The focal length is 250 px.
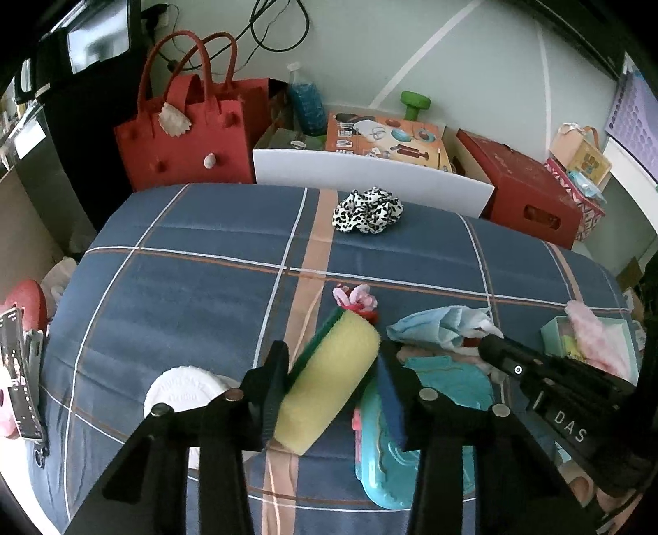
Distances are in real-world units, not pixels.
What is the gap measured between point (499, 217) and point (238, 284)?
49.5 cm

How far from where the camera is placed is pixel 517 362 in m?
0.118

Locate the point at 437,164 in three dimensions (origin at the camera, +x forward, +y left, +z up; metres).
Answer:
(0.392, -0.200, 0.215)

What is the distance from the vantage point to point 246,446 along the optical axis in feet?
0.204

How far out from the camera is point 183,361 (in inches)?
7.46

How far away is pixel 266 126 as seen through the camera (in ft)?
1.302

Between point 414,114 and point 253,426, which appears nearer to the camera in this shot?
point 253,426

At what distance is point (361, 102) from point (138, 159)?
0.528 meters

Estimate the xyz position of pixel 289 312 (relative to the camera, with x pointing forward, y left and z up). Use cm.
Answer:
(22.8, 3.5, -2.7)

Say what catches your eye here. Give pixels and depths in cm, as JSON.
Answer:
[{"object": "blue plaid bedspread", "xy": [185, 296], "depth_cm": 22.5}, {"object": "white round lid", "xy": [180, 390], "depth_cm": 9.5}, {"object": "leopard-print scrunchie", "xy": [367, 210], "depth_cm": 28.2}, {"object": "red felt bag", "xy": [185, 136], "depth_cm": 33.0}, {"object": "white bin", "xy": [370, 181], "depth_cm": 36.6}, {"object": "small pink scrunchie", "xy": [355, 296], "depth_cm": 21.8}]

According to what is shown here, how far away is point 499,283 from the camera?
0.880 feet

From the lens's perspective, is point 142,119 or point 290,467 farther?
point 142,119

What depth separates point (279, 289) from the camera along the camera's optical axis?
0.242 metres

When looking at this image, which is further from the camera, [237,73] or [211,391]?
[237,73]

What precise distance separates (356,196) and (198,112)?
30.0 centimetres

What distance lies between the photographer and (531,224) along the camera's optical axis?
0.417 meters

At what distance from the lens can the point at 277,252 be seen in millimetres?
268

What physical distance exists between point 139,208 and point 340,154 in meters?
0.330
